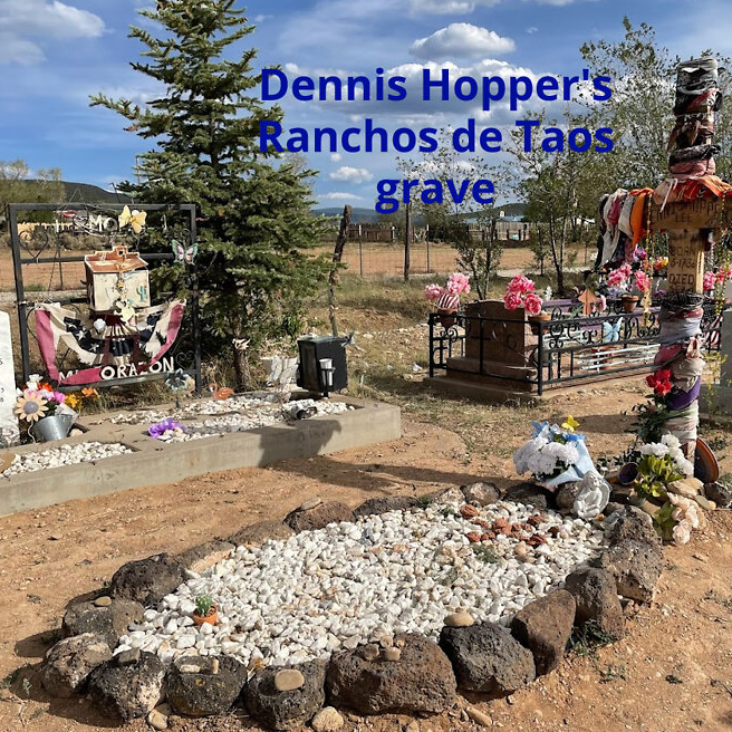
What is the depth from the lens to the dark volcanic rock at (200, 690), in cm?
376.6
